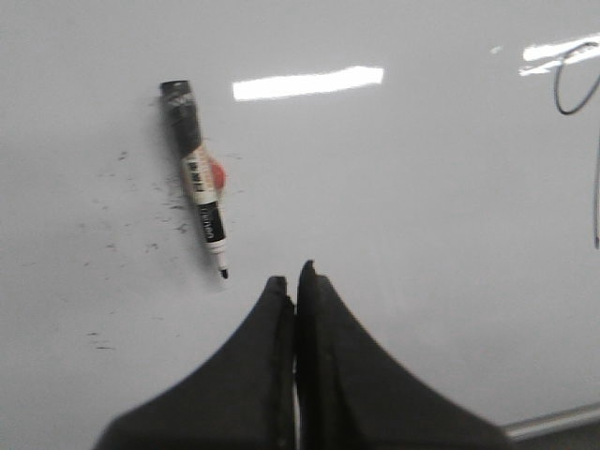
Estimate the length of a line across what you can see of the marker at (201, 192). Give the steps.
True size ≈ 13.6 cm
Edges: (174, 81), (222, 275)
Size in pixels = sqrt((222 - 174)^2 + (275 - 81)^2) = 200 px
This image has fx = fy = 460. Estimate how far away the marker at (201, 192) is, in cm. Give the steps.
Depth = focal length * true size / size in pixels = 460 * 13.6 / 200 = 31.3 cm
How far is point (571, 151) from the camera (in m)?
0.388
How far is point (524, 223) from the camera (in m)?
0.393
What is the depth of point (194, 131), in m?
0.296
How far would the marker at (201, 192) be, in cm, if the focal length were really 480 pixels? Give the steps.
Depth = focal length * true size / size in pixels = 480 * 13.6 / 200 = 32.6 cm
